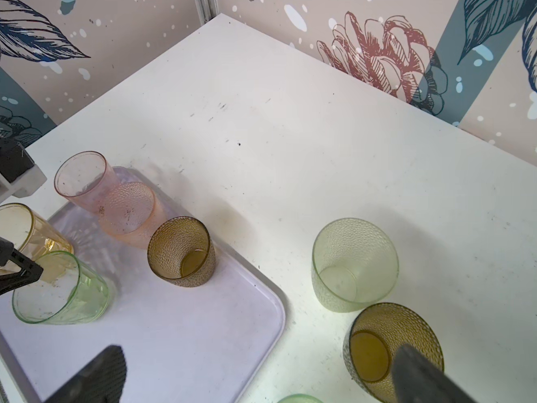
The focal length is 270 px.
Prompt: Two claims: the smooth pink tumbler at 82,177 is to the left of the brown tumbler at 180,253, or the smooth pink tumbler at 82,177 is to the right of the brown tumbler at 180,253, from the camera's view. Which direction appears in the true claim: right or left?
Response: Left.

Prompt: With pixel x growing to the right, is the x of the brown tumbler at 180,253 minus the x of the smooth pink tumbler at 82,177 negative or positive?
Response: Positive.

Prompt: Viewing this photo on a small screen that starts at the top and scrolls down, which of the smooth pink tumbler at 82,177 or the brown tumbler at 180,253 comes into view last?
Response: The brown tumbler.

